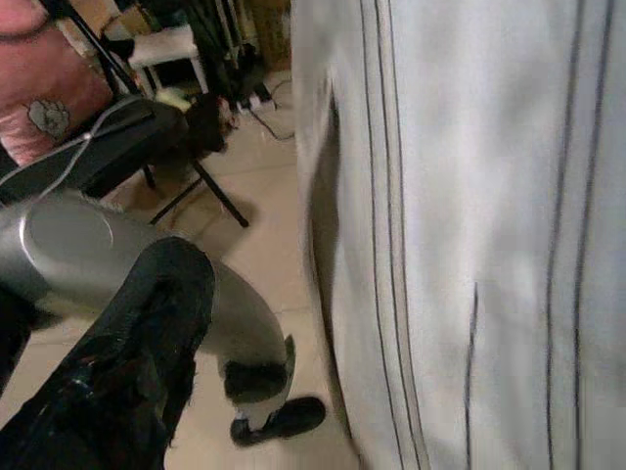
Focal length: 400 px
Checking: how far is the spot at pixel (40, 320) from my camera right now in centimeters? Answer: 32.6 cm
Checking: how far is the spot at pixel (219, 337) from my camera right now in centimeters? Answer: 39.8 cm
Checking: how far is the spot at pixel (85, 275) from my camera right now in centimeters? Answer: 29.7 cm
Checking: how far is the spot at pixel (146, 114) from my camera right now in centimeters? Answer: 84.4 cm
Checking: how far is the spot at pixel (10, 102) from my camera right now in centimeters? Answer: 73.6 cm
